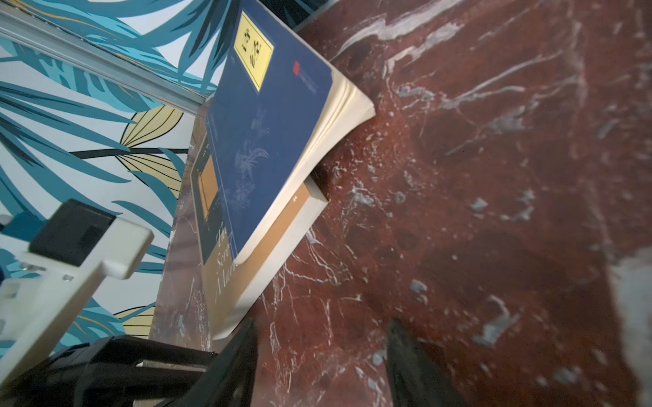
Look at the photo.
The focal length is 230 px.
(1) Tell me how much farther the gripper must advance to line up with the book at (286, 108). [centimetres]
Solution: around 8.2 centimetres
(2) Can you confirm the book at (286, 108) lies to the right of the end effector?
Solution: nope
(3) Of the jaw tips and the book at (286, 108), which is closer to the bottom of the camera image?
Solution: the jaw tips
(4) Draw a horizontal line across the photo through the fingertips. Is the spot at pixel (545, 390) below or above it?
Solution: below
